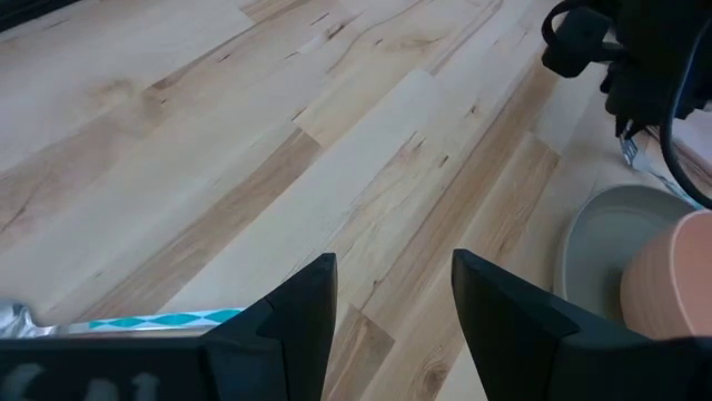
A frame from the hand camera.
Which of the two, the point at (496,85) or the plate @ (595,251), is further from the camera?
the point at (496,85)
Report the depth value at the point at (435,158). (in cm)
32.6 cm
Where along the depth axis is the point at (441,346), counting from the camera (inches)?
10.2 in
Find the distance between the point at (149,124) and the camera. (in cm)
26.2 cm
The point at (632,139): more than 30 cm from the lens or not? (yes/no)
yes
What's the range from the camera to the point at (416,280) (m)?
0.273 m
